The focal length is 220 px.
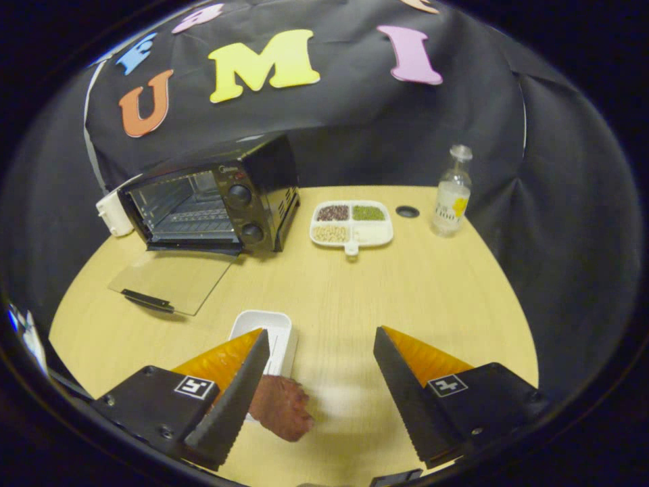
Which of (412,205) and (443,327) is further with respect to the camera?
(412,205)

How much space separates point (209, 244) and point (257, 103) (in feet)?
1.694

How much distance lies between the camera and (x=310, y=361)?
22.4 cm

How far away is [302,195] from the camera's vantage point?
1.919 feet

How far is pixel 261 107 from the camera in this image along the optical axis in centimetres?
52.0

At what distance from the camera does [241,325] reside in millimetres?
233

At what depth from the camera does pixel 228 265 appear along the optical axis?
1.251 ft

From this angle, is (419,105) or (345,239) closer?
(345,239)

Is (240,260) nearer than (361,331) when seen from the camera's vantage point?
No

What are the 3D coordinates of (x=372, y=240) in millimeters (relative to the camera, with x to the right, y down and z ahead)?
(86, -6, 381)

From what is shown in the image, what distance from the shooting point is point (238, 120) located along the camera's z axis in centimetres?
54.3

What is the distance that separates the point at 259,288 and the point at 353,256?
6.55 inches

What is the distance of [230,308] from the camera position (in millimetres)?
299

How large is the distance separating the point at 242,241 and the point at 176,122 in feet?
2.135

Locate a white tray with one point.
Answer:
[270, 331]

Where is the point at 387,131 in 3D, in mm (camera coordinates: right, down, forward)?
(190, -386, 552)

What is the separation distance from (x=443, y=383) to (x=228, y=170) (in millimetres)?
329

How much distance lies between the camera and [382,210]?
0.457m
